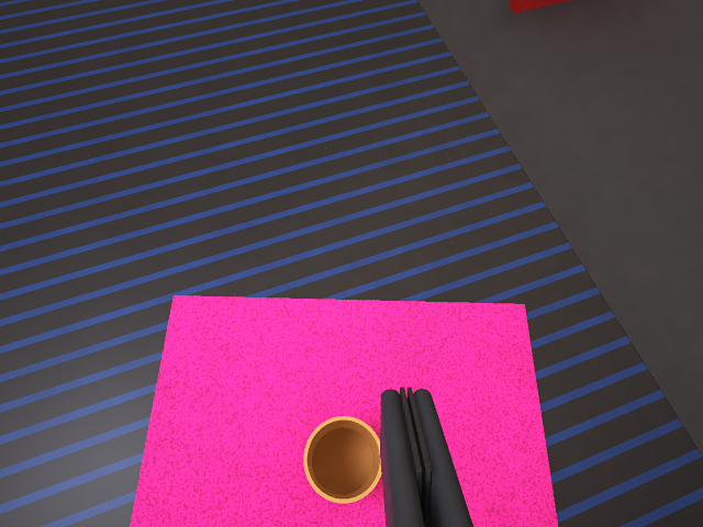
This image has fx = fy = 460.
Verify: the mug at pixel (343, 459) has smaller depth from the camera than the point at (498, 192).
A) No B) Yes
B) Yes
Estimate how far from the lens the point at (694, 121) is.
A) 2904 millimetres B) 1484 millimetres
B) 1484 millimetres
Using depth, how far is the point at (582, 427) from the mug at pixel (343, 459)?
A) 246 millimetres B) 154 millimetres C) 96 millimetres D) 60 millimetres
A) 246 millimetres
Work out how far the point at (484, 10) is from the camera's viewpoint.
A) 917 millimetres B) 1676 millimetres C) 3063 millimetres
B) 1676 millimetres
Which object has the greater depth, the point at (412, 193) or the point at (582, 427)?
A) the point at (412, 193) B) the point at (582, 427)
A) the point at (412, 193)
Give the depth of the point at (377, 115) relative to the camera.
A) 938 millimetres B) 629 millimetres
B) 629 millimetres
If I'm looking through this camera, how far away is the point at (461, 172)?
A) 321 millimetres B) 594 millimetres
B) 594 millimetres
